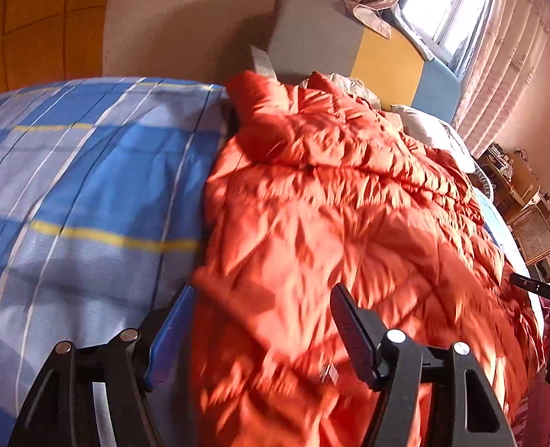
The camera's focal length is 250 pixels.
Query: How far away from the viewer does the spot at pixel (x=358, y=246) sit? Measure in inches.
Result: 7.8 inches from the camera.
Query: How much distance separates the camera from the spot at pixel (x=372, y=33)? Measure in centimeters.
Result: Looks like 77.2 centimeters.
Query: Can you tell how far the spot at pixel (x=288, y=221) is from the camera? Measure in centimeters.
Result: 17.5 centimeters.
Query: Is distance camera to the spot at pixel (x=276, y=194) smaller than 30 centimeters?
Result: yes
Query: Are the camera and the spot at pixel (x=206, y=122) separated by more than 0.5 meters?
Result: no
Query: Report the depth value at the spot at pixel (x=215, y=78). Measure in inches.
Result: 45.6 inches from the camera.
